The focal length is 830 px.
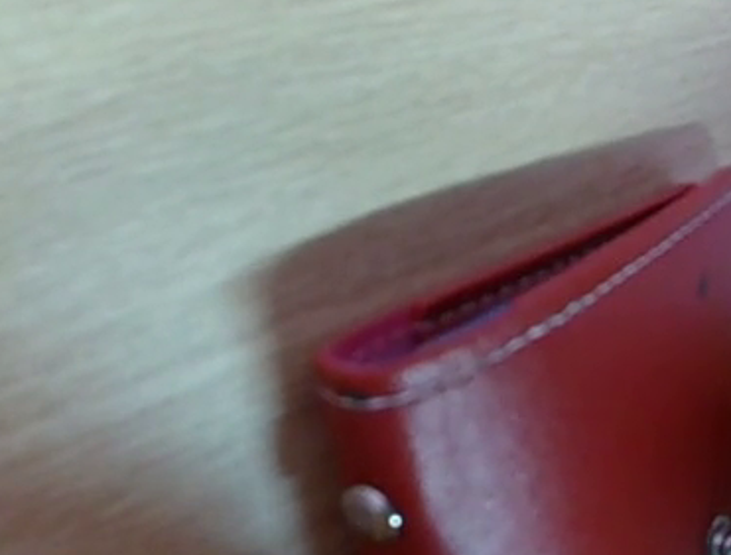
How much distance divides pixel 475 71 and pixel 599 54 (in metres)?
0.02

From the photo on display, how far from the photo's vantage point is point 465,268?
0.317ft

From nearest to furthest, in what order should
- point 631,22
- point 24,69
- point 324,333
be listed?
point 24,69, point 324,333, point 631,22

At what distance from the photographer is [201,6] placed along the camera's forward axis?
74 mm

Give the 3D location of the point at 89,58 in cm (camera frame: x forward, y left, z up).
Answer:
(6.9, 2.4, 1.9)

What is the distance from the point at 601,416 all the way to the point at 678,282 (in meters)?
0.02

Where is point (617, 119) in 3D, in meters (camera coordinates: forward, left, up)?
(0.109, -0.035, 0.022)

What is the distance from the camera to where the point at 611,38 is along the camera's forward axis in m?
0.11

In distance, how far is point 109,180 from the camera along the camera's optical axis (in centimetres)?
7.2

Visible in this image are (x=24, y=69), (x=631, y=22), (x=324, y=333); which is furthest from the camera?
(x=631, y=22)

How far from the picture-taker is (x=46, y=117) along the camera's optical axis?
6.8cm

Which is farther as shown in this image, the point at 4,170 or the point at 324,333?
the point at 324,333

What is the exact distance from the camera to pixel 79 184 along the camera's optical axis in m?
0.07

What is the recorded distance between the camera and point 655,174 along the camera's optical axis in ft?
0.38

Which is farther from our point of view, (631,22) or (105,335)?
(631,22)

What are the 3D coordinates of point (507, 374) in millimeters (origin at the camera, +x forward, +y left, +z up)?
(81, -14, -10)

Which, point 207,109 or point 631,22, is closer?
point 207,109

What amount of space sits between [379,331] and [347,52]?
0.096ft

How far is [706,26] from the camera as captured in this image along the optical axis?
0.393 ft

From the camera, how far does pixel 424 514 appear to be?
0.258ft

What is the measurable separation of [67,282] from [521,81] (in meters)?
0.06

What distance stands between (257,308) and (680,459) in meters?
0.06
